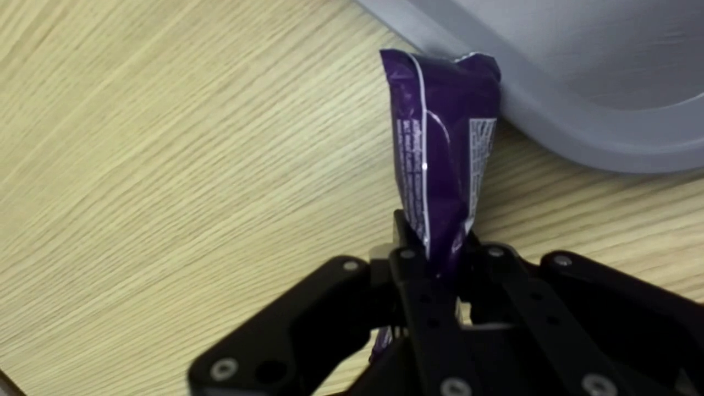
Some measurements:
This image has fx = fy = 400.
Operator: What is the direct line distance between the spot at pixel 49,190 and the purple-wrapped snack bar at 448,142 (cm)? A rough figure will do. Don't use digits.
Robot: Twenty-eight centimetres
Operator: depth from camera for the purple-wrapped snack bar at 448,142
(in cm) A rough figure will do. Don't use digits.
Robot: Twelve centimetres
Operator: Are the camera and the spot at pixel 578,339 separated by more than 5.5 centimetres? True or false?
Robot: True
